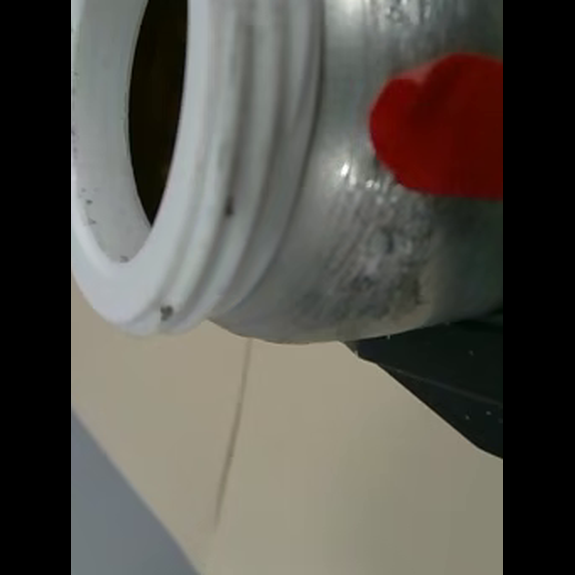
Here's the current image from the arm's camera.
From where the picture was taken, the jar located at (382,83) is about 51 millimeters away.
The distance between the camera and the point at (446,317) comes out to 64 millimeters.
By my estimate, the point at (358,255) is 55 millimeters from the camera.
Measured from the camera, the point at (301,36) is 50 millimeters away.
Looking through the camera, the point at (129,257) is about 62 millimeters away.
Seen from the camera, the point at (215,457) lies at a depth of 351 millimeters.
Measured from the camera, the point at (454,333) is 67 millimeters away.
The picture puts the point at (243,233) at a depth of 52 millimeters.
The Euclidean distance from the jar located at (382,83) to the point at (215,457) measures 319 millimeters.
